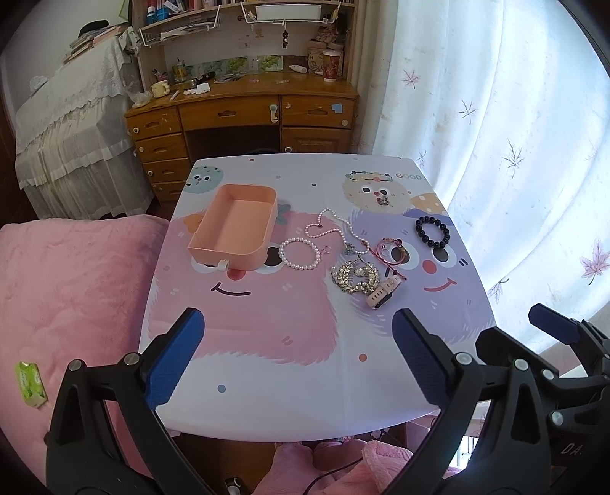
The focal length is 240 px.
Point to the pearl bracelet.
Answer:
(298, 254)

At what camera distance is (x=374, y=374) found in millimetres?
301

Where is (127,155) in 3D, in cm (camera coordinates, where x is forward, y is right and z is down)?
(106.9, -103.8, -50.2)

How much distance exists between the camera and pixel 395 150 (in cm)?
72.7

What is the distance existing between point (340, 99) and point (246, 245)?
842 mm

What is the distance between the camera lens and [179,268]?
1.338 feet

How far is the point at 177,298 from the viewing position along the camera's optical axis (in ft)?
1.21

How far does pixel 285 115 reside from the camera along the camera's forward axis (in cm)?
97.9

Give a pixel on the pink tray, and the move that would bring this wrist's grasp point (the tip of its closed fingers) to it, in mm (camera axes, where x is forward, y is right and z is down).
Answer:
(235, 229), offset (336, -132, -54)

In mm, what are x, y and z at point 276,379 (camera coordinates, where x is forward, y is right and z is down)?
(297, -33, 205)

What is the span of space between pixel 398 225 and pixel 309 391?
15.07 inches

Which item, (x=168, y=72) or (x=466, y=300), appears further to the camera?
(x=168, y=72)

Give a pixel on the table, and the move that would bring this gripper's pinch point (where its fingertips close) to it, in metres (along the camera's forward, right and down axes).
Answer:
(267, 365), offset (0.179, -0.047, 0.154)

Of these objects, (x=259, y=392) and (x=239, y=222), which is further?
(x=239, y=222)

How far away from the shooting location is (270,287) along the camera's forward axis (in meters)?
0.39

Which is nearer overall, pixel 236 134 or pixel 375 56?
pixel 375 56

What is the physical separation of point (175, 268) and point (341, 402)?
0.38 m

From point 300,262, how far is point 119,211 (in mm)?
1530

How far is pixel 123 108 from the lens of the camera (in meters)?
0.91

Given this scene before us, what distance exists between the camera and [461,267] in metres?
0.42
